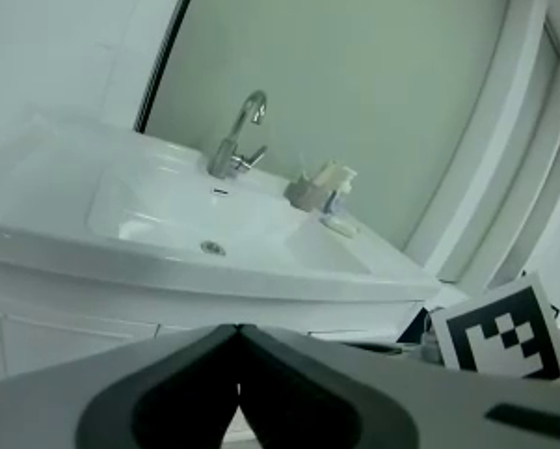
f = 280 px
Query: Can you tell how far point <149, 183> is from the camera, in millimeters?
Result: Roughly 617 mm.
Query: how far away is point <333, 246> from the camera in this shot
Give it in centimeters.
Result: Roughly 75.5 cm.
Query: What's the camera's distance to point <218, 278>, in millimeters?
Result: Roughly 359 mm.
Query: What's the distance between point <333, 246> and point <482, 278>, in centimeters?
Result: Roughly 204.5 cm.
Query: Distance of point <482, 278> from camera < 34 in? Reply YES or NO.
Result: NO.
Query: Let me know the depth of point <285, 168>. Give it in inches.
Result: Roughly 41.8 in.
